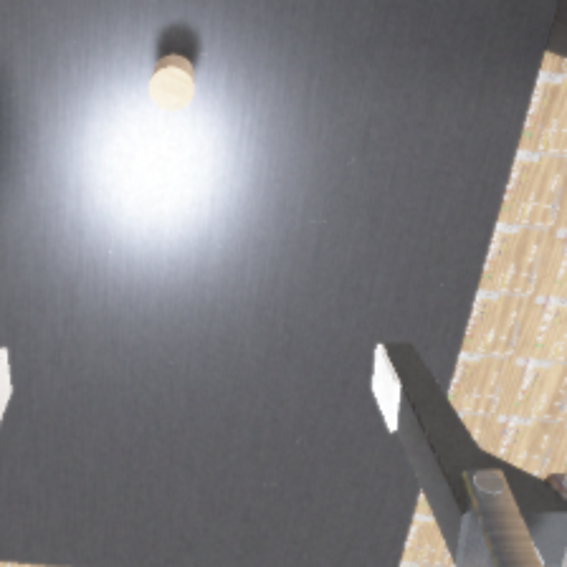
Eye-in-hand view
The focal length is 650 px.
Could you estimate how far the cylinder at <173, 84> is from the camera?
15.8 in.
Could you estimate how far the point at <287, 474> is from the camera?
25.0 in.
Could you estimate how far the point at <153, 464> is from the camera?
24.2 in.
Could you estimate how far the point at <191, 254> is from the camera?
20.1 in.
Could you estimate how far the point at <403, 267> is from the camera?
21.3 in.
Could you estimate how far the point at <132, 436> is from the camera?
23.5 in.
